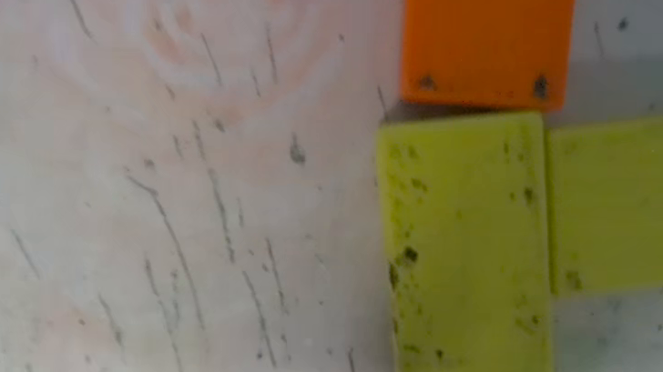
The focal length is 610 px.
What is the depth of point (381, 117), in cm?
12.1
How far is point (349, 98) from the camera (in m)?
0.120
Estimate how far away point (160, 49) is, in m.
0.117
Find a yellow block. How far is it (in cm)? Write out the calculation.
Position in the image: (462, 170)
Opposite edges: (397, 368), (551, 353)
Size in pixels = √((551 − 397)² + (368 − 353)²) = 155 px
True size ≈ 2.9 cm
Distance = focal length × true size ÷ size in pixels = 610 × 2.9 ÷ 155 = 11.4 cm
